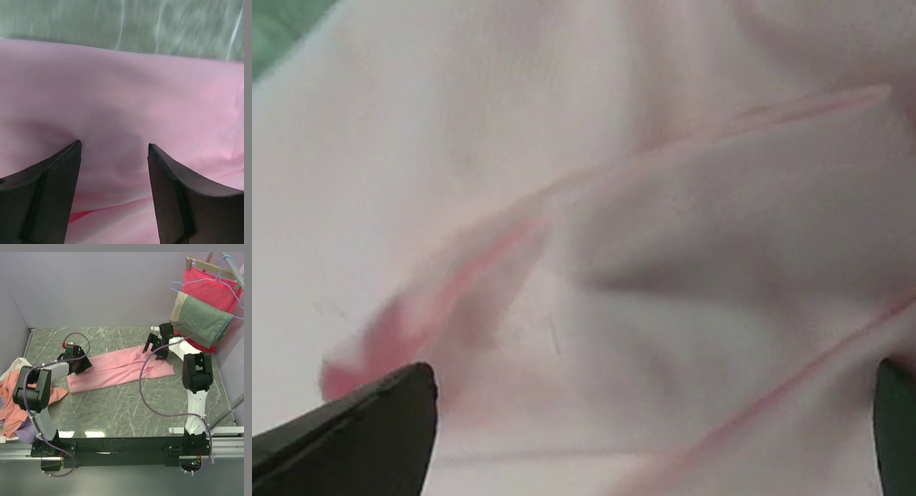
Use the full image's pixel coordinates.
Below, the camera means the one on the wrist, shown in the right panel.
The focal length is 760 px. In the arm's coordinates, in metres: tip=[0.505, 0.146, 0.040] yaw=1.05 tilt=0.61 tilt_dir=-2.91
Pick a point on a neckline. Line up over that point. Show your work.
Neckline: pixel (721, 311)
Spot straight below the gripper: (671, 360)
Offset right in the image ≈ 0.010 m
Offset up in the image ≈ 0.013 m
Image right, in the arm's axes = (cos(yaw), sin(yaw)) = (cos(1.05), sin(1.05)) = (0.498, 0.867)
Image up, in the arm's axes = (-sin(yaw), cos(yaw)) = (-0.867, 0.498)
Move = offset right × image right + offset up × image up = 0.010 × (0.498, 0.867) + 0.013 × (-0.867, 0.498) = (-0.006, 0.015) m
Target = tip + move = (0.505, 0.146) + (-0.006, 0.015) = (0.499, 0.161) m
Length of the move = √((-0.006)² + 0.015²) = 0.016 m
Lined up to begin with (within 0.02 m)? 0.016 < 0.02, so yes
